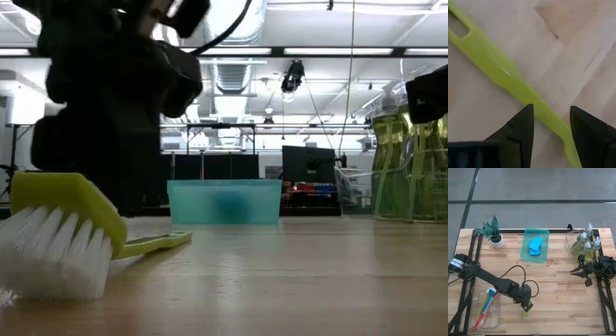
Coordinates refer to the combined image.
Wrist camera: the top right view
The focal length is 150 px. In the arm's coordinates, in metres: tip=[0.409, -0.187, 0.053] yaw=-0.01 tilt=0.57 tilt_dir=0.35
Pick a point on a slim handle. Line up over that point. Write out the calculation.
Slim handle: at (493, 60)
Spot straight below the gripper: (538, 104)
Error right in the picture ~ -0.034 m
Error up in the picture ~ 0.037 m
Picture right, in the arm's axes = (cos(yaw), sin(yaw)) = (cos(-0.01), sin(-0.01)) = (1.000, -0.010)
Picture up, in the arm's axes = (-sin(yaw), cos(yaw)) = (0.010, 1.000)
Move = error right * picture right + error up * picture up = -0.034 * (1.000, -0.010) + 0.037 * (0.010, 1.000) = (-0.034, 0.037) m
Goal = tip + move = (0.409, -0.187) + (-0.034, 0.037) = (0.375, -0.150) m
Length of the move = sqrt((-0.034)**2 + 0.037**2) = 0.050 m
Lined up before the move (within 0.02 m)? 0.050 >= 0.02, so no
